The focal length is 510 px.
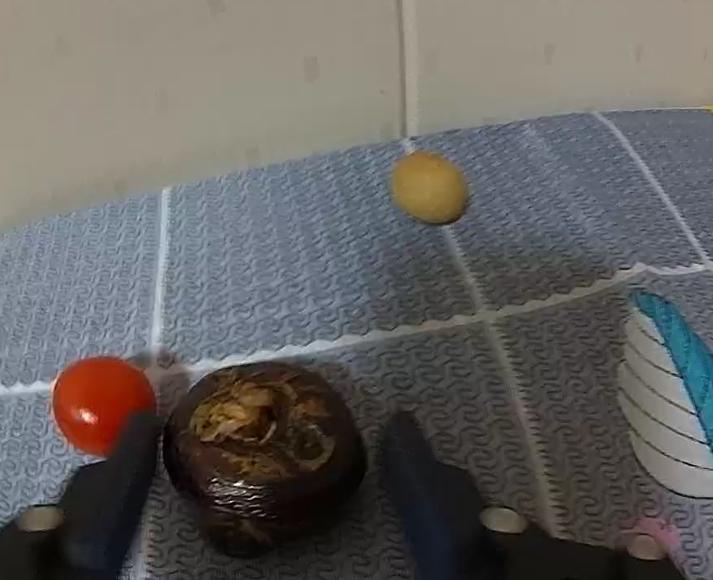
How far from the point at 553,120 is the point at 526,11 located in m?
0.05

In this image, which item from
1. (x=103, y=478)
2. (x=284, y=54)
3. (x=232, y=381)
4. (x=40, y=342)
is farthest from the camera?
(x=284, y=54)

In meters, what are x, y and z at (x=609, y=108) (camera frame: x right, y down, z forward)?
(0.139, -0.094, 0.235)

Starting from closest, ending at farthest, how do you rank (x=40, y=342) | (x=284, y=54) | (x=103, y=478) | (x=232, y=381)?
(x=103, y=478) < (x=232, y=381) < (x=40, y=342) < (x=284, y=54)

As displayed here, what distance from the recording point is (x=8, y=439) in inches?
5.06

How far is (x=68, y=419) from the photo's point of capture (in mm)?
113

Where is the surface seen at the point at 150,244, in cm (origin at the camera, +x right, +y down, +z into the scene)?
(-7.8, -1.8, 18.1)

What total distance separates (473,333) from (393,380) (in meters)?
0.03

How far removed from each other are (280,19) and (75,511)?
0.17 m

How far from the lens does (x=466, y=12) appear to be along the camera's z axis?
0.611 ft

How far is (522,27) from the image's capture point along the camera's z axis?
19.6 cm

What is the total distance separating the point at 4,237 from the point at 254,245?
12.5 centimetres

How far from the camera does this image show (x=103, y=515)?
7.1 centimetres

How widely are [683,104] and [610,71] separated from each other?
2.85 inches

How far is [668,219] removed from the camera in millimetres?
177

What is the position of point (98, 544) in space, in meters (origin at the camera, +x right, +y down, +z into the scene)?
(-0.039, 0.041, 0.065)

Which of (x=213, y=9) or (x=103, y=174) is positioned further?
(x=103, y=174)

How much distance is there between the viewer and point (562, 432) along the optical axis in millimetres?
127

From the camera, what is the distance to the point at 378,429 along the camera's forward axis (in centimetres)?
13.1

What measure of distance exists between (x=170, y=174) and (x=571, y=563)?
20.5 cm

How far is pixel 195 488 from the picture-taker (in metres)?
0.10

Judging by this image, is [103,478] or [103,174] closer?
[103,478]

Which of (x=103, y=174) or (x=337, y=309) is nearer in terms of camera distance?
(x=337, y=309)
